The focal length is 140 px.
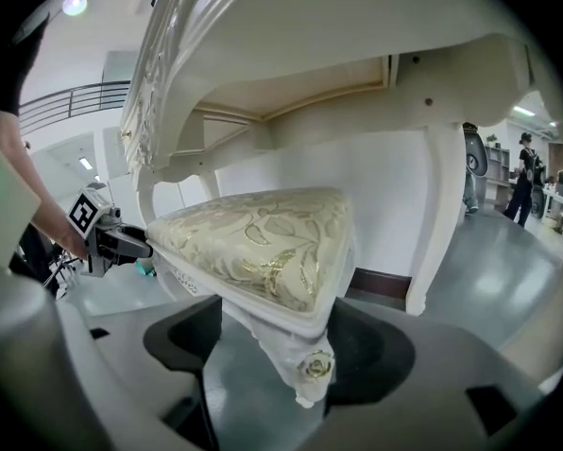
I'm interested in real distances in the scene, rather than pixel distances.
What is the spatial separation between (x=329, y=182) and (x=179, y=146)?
41.5 centimetres

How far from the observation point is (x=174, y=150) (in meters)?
0.168

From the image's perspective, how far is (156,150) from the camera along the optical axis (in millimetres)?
149

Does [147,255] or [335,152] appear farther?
[335,152]

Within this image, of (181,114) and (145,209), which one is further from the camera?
(145,209)

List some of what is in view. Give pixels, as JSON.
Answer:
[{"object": "stool", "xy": [258, 240]}]

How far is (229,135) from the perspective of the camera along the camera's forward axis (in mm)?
424

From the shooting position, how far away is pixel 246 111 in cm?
29.0

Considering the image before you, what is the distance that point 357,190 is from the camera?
405 mm

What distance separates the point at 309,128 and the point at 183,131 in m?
0.316

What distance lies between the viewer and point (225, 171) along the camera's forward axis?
68.1 cm

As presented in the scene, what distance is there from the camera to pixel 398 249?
1.255 feet

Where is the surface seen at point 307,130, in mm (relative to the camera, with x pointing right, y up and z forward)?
(75, 269, 363)

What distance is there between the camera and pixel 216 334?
2.79 inches

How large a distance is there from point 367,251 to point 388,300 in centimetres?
20.6

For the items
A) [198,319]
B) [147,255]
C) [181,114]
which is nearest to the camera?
[198,319]

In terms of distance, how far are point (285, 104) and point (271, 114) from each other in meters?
0.053

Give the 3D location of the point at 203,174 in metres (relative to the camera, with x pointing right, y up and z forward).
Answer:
(-0.394, 0.262, 0.650)
